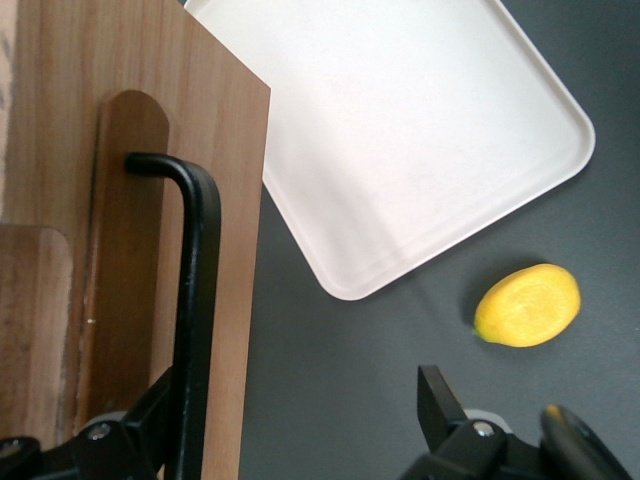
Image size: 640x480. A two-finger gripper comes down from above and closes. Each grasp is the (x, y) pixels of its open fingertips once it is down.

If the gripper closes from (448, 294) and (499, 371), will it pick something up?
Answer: No

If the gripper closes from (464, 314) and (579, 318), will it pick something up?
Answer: Yes

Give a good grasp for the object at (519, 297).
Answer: [[488, 271], [556, 339]]

